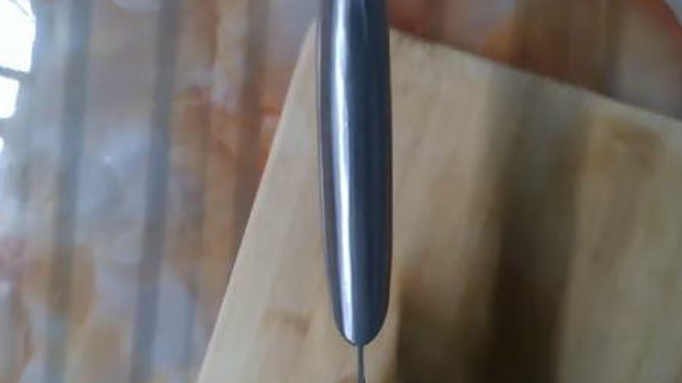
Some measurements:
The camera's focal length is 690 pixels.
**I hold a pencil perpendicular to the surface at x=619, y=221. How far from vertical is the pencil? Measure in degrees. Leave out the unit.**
0

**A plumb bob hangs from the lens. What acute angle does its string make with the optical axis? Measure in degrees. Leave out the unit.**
3

